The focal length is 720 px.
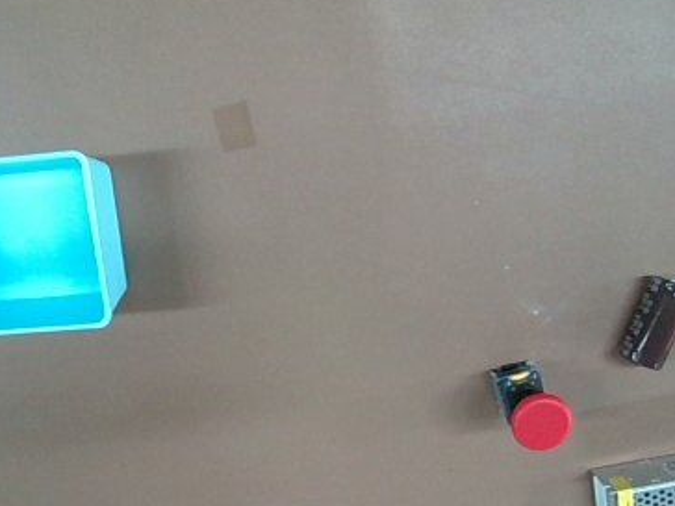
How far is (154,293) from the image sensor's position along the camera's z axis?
19.95 inches

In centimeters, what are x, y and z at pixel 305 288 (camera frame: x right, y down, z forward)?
(-2.4, 2.6, 51.0)

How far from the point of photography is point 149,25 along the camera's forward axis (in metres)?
0.48

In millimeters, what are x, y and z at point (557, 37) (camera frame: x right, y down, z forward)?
(141, -137, 491)

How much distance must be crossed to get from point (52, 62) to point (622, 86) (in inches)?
14.81

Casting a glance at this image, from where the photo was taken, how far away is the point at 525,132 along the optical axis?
1.639ft

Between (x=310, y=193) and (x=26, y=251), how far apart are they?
0.20 m

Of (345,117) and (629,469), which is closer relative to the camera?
(345,117)

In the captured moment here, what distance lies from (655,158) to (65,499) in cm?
49.4

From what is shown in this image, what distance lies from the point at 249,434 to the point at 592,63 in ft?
1.14

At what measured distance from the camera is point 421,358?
1.708ft

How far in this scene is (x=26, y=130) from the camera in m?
0.49

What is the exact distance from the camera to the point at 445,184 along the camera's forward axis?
503mm

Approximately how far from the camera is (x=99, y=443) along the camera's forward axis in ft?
1.71

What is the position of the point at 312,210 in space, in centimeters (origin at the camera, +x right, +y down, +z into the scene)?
(-1.8, -2.8, 50.2)

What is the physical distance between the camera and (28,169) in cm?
47.7

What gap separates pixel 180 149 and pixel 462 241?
0.668 ft

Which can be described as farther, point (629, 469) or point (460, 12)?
point (629, 469)

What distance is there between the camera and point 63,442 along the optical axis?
0.52 m

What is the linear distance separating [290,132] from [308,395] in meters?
0.19
